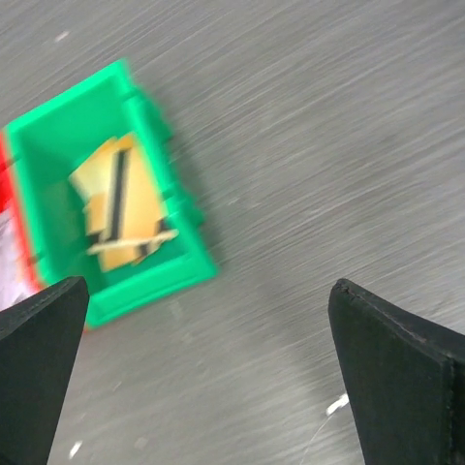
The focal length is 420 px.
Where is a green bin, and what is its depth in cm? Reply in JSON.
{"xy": [105, 108], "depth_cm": 35.7}
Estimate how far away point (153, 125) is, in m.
0.34
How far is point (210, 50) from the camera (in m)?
0.39
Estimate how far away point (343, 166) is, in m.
0.34
